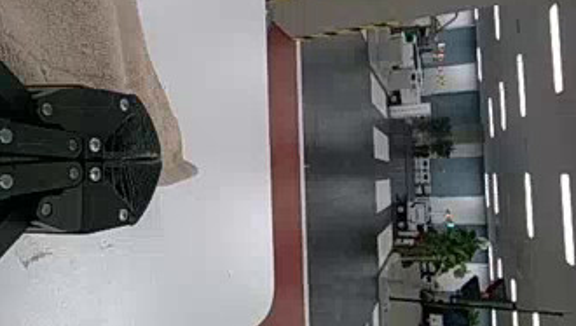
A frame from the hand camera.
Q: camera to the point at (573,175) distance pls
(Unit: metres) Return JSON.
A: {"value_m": 5.03}
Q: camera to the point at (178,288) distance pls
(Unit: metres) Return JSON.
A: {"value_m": 0.33}
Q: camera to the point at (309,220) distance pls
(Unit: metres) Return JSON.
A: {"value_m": 3.28}
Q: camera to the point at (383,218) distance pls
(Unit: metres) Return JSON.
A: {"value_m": 7.11}
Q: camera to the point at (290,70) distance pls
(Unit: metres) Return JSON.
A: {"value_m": 3.00}
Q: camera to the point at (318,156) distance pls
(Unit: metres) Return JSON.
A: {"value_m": 3.60}
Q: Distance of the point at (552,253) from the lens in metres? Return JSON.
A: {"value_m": 6.14}
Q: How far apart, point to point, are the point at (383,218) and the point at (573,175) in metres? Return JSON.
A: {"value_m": 3.05}
